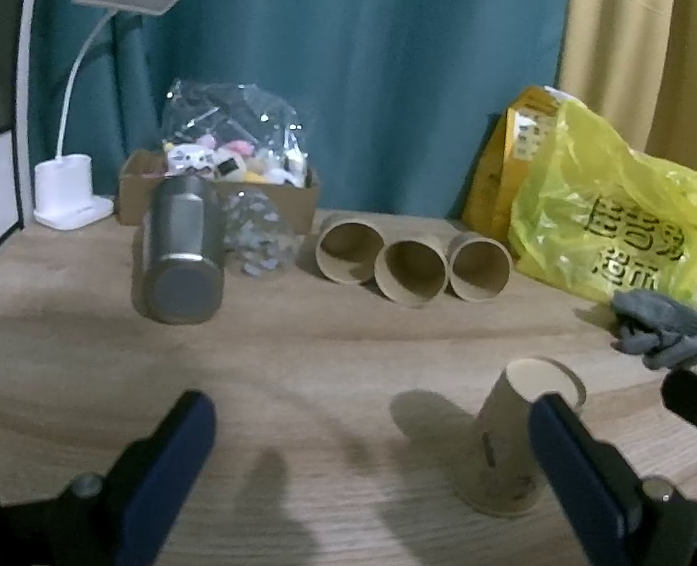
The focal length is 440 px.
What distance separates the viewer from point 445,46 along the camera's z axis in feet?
1.861

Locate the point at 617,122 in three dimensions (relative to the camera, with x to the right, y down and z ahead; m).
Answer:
(0.483, -0.292, 0.638)

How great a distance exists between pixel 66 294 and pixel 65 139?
0.279 m

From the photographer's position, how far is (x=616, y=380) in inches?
14.84

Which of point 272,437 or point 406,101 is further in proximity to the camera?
point 406,101

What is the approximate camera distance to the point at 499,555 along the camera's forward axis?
0.667 feet

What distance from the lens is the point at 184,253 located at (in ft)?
1.066

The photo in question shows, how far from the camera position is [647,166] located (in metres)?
0.445

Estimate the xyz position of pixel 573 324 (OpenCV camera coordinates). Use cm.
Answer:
(26.4, 5.0, 46.1)

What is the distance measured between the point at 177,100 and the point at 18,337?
0.365 meters

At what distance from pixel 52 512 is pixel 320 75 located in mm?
621

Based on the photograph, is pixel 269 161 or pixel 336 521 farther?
pixel 269 161

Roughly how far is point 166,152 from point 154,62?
15.4cm

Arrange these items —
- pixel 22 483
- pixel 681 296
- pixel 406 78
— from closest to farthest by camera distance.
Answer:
pixel 22 483
pixel 681 296
pixel 406 78

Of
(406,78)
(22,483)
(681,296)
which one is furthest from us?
(406,78)

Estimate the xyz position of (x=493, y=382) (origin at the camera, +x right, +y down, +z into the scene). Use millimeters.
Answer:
(125, 86, 355)

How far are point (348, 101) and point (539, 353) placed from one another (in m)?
0.445

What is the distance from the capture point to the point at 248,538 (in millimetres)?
196

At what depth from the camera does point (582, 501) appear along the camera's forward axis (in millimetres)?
74

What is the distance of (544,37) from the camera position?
0.594 meters

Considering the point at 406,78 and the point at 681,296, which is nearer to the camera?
the point at 681,296

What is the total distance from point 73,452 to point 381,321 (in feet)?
0.953

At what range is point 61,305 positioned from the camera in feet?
1.098
